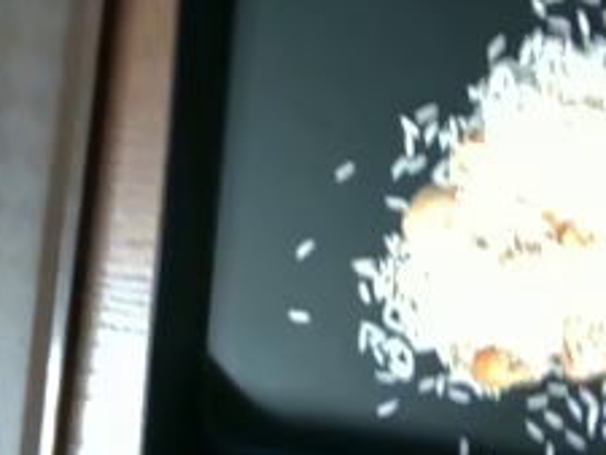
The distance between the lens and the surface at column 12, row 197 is twenty-seven centimetres.
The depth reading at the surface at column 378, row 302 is twenty-seven centimetres.
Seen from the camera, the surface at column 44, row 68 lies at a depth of twenty-six centimetres.
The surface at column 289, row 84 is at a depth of twenty-six centimetres.
